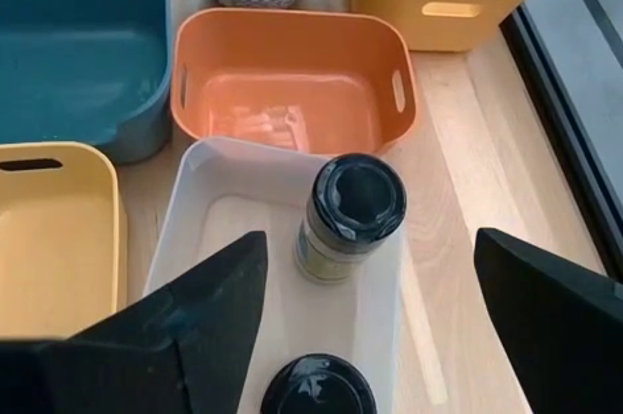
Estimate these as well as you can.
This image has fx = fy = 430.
Query: How far must the jaws travel forward to reach the level of the dark-lidded jar @ column 353, row 212?
Result: 0.081 metres
Query: how far is the hand from the white tray @ column 202, row 208 at the finger tips
Result: 0.200 metres
Query: If the jaws kept going straight ahead, would they pass within 0.05 metres of the dark-lidded jar @ column 353, row 212? Answer yes or no.
Result: yes
